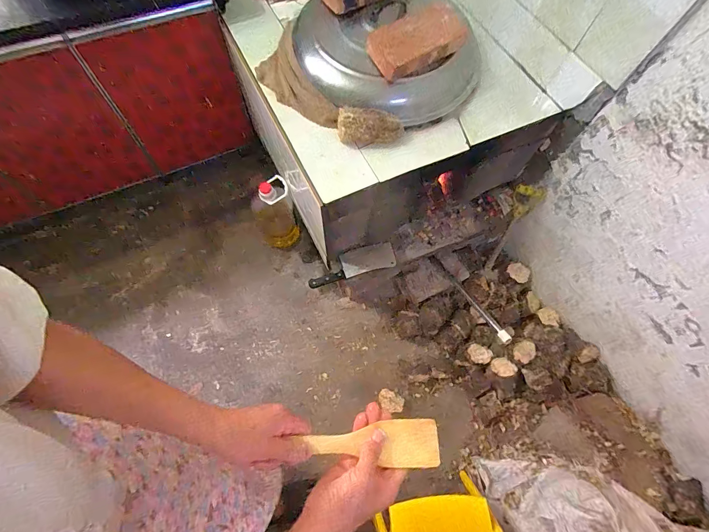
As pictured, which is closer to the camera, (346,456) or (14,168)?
(346,456)

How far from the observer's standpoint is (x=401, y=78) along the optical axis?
2.760 feet

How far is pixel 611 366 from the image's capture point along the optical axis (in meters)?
1.114

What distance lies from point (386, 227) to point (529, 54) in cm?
60.3

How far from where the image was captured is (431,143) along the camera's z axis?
34.12 inches

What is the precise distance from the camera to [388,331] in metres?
1.288

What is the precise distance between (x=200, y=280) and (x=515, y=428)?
1.223m

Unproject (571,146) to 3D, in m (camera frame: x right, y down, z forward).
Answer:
(0.585, -0.324, 0.953)

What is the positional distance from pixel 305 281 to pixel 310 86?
0.696 meters

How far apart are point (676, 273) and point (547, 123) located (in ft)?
1.612

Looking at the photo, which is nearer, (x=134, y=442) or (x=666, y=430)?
(x=134, y=442)

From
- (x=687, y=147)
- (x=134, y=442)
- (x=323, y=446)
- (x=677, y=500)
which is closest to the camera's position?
(x=323, y=446)

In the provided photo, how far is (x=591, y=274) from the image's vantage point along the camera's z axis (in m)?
1.065

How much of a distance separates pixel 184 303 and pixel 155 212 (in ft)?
1.202

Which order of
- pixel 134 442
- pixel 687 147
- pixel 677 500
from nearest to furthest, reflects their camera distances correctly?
pixel 134 442 < pixel 687 147 < pixel 677 500

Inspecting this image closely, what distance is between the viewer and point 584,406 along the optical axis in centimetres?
116.2

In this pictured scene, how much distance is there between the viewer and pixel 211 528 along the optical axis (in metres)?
0.610

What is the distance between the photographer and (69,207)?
47.40 inches

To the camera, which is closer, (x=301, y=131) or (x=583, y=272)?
(x=301, y=131)

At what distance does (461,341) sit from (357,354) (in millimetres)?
369

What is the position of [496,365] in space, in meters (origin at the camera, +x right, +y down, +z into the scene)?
(0.471, 0.328, 1.168)

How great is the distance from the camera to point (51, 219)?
122.7cm

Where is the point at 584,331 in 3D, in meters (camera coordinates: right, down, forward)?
(0.744, 0.212, 1.142)
